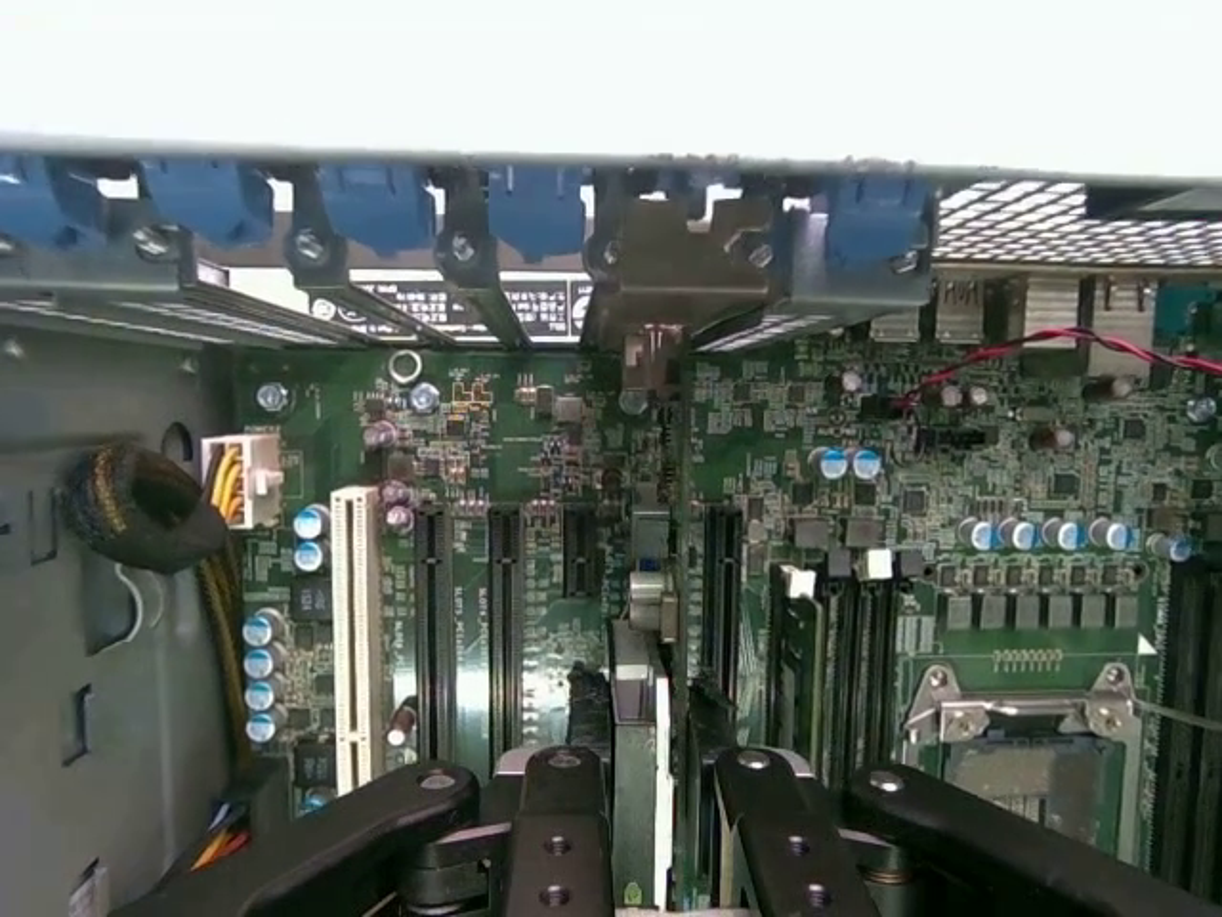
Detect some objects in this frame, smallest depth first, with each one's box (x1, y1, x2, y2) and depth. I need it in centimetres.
- blue plastic clip: [0, 153, 107, 250], 8.7 cm
- blue plastic clip: [141, 159, 273, 246], 8.8 cm
- blue plastic clip: [319, 164, 435, 256], 8.9 cm
- blue plastic clip: [487, 166, 586, 264], 9.1 cm
- blue plastic clip: [825, 176, 932, 269], 9.3 cm
- white expansion slot: [330, 485, 386, 795], 20.4 cm
- blue silver capacitor: [292, 504, 330, 541], 20.4 cm
- blue silver capacitor: [242, 608, 286, 648], 20.5 cm
- blue silver capacitor: [292, 541, 327, 573], 20.5 cm
- blue silver capacitor: [810, 447, 850, 481], 21.0 cm
- blue silver capacitor: [852, 449, 882, 481], 21.0 cm
- black memory slot: [561, 504, 601, 598], 21.1 cm
- black memory slot: [487, 506, 525, 772], 21.2 cm
- blue silver capacitor: [957, 516, 995, 552], 21.4 cm
- black memory slot: [414, 504, 456, 760], 21.5 cm
- blue silver capacitor: [1041, 518, 1085, 552], 21.5 cm
- black memory slot: [701, 504, 743, 701], 21.6 cm
- green motherboard: [237, 334, 1214, 864], 22.3 cm
- black memory slot: [1151, 562, 1212, 888], 22.5 cm
- black expansion slot: [1151, 560, 1222, 902], 23.0 cm

